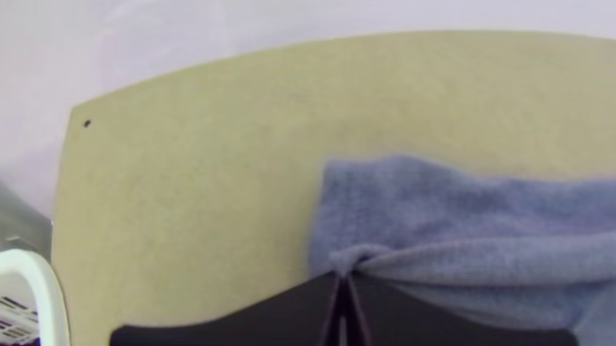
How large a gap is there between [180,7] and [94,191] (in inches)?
8.90

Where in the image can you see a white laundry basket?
[48, 312]

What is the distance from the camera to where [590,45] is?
0.891ft

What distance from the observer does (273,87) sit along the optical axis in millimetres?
236

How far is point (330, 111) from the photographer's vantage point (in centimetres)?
22.5

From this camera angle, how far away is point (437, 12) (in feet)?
1.259

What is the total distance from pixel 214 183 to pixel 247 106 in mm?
60

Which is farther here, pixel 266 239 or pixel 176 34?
pixel 176 34

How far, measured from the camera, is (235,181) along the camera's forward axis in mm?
203

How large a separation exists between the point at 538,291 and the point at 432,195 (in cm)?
8.2

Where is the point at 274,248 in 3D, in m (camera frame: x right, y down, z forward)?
(-0.019, 0.041, 0.182)

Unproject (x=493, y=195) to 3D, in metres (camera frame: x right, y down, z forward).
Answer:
(0.101, 0.012, 0.166)

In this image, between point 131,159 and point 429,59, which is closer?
point 131,159

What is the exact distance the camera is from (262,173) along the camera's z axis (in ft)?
0.670

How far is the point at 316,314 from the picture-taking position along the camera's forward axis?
0.207 ft

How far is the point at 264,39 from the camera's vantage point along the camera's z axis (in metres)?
0.385

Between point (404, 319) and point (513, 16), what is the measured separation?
1.662ft
